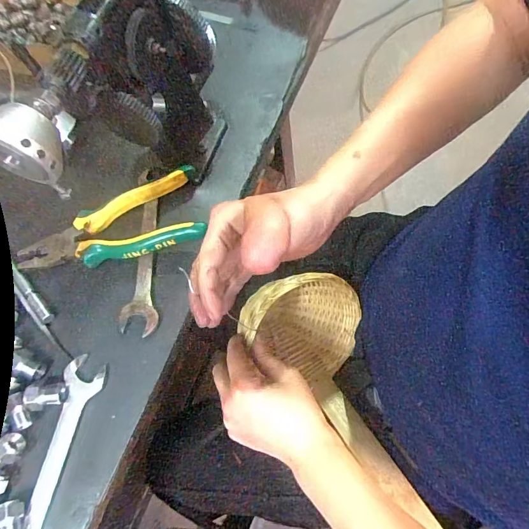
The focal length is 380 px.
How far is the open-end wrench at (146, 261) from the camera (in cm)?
38.4
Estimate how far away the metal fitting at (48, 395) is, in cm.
33.6
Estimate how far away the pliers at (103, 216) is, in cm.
38.1
